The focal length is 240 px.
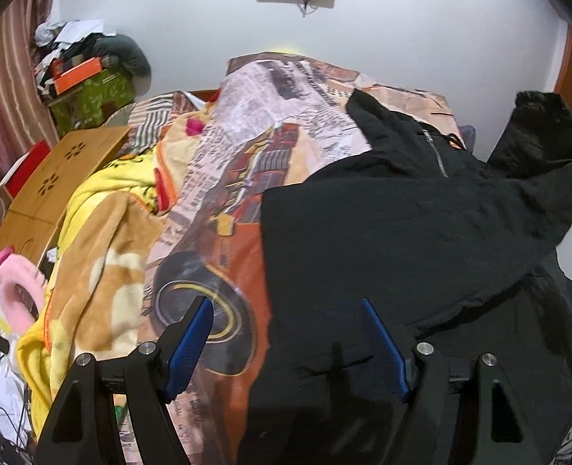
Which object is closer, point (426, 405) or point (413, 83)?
point (426, 405)

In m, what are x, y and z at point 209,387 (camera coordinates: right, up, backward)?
(-0.075, -0.151, -0.192)

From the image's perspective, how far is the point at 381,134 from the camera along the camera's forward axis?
0.332 metres

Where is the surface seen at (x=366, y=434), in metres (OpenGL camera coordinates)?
(0.056, -0.138, -0.116)

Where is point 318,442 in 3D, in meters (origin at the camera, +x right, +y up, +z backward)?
(0.022, -0.143, -0.117)

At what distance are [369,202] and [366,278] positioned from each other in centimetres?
10.3

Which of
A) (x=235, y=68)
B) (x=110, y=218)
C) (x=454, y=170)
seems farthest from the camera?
(x=235, y=68)

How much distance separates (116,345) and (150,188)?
24.5 cm

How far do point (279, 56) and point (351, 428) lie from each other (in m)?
0.785

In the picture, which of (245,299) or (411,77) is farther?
(411,77)

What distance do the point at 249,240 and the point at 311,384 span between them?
19.9 centimetres

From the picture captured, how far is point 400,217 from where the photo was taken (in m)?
0.254

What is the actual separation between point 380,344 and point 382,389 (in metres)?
0.092

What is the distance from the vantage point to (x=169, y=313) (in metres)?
0.240

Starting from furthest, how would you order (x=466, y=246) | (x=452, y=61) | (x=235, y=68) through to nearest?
(x=452, y=61)
(x=235, y=68)
(x=466, y=246)

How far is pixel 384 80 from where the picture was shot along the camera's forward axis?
3.899 ft

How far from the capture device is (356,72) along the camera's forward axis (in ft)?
2.110

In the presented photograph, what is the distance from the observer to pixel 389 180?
0.293m

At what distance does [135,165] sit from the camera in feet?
1.113

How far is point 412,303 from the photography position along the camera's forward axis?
183 mm

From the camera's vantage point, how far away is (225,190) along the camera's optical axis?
37.0 centimetres

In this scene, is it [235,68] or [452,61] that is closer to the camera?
[235,68]

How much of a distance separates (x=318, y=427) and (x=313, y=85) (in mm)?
680
